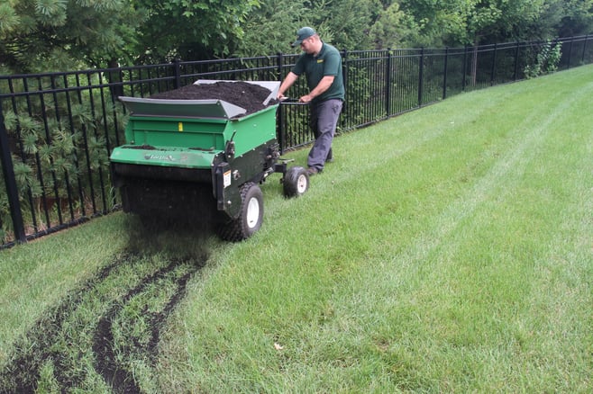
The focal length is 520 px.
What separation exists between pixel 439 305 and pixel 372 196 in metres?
2.48

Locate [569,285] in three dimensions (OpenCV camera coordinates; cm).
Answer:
(192, 63, 368)

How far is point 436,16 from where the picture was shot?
16.1m

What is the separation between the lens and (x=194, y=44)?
25.8 ft

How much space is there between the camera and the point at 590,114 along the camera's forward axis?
411 inches

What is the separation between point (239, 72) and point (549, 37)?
60.7 ft

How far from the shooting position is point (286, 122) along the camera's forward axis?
28.9 feet

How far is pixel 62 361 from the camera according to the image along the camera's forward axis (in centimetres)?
303

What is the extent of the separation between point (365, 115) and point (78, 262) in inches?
315

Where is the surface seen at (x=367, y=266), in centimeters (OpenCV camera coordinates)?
(55, 54, 402)

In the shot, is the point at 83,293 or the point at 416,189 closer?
the point at 83,293

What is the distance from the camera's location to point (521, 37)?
20.9m

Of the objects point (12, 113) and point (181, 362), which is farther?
point (12, 113)

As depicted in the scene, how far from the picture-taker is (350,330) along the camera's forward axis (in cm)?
318

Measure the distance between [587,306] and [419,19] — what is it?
14.4 metres

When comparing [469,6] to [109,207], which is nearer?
[109,207]

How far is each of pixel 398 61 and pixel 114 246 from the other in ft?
29.5

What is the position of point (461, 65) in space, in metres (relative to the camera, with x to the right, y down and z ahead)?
(5.15, -4.11, 16.23)

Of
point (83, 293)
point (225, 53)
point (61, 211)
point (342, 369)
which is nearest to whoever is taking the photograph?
point (342, 369)

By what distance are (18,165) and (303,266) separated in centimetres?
285

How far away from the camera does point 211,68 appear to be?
7.66 m

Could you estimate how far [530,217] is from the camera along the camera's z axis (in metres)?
4.98

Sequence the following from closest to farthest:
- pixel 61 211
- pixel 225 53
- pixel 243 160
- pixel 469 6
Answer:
pixel 243 160 → pixel 61 211 → pixel 225 53 → pixel 469 6
